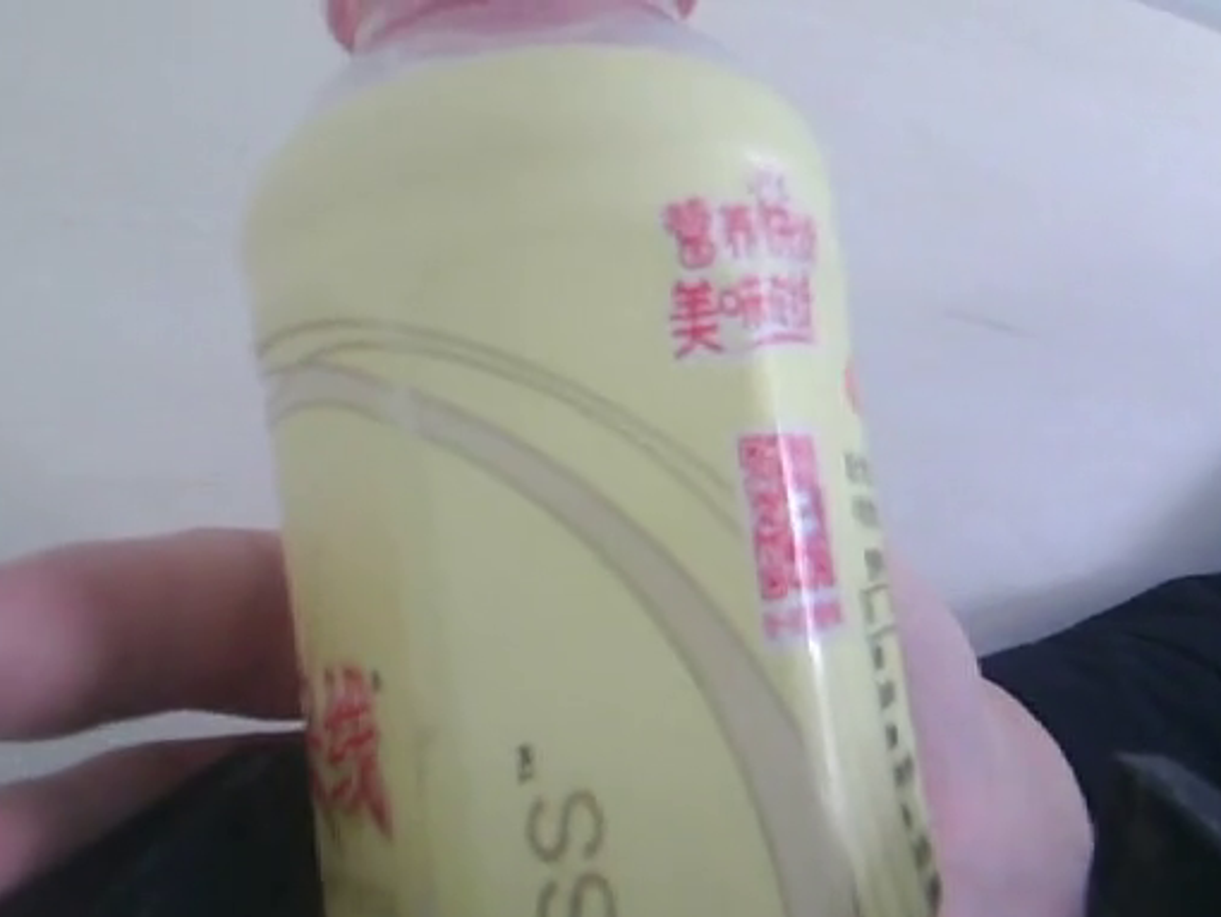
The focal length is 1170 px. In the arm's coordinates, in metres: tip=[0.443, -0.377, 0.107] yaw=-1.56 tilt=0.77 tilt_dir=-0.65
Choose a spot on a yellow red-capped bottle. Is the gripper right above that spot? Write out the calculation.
Yellow red-capped bottle: pixel (594, 599)
Where the gripper would land: (363, 812)
Error right in the picture: about -0.028 m (measured parallel to the ground, though from here the point appears right of the landing spot)
Error up in the picture: about 0.018 m
Picture right, in the arm's axes = (cos(yaw), sin(yaw)) = (cos(-1.56), sin(-1.56)) = (0.011, -1.000)
Picture up, in the arm's axes = (-sin(yaw), cos(yaw)) = (1.000, 0.011)
Move = error right * picture right + error up * picture up = -0.028 * (0.011, -1.000) + 0.018 * (1.000, 0.011) = (0.018, 0.028) m
New position = tip + move = (0.443, -0.377) + (0.018, 0.028) = (0.461, -0.349) m
Length of the move = sqrt(0.018^2 + 0.028^2) = 0.033 m
Lined up (within 0.02 m)? 0.033 >= 0.02, so no
